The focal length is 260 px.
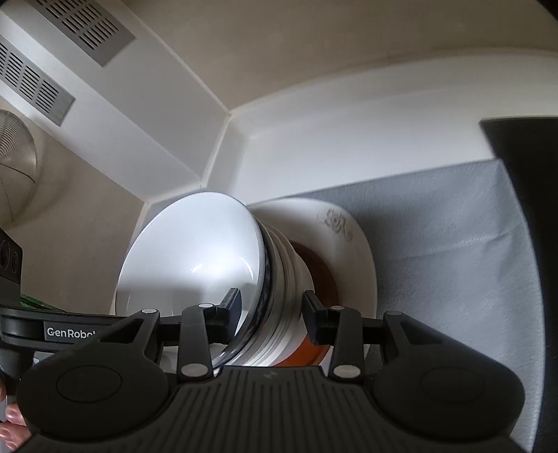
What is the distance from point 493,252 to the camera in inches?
6.55

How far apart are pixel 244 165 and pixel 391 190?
23.5cm

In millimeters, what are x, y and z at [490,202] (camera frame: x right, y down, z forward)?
(206, -27, 181)

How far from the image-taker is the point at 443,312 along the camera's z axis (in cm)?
17.6

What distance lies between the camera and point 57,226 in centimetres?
27.1

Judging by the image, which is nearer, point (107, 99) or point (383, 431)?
point (383, 431)

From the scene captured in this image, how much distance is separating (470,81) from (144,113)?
43.3 cm

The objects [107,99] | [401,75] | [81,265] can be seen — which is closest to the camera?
[107,99]

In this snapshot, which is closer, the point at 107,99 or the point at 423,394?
the point at 423,394

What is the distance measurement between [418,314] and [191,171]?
0.310m

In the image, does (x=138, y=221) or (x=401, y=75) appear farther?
(x=138, y=221)

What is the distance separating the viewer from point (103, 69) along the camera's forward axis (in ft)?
0.668

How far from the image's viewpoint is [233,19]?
0.243m

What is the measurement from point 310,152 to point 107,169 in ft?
0.995

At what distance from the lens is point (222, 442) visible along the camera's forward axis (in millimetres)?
35

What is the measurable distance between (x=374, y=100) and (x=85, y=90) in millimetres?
370

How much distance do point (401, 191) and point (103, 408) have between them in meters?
0.271

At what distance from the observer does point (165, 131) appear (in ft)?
0.950

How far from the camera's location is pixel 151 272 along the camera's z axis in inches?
6.66

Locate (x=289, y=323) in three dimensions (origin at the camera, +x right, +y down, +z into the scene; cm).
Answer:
(0.9, 5.0, 13.6)

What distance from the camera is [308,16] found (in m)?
0.231

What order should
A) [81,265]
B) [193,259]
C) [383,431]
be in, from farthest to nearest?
1. [81,265]
2. [193,259]
3. [383,431]

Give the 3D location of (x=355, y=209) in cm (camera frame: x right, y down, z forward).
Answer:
(8.4, -2.3, 25.8)
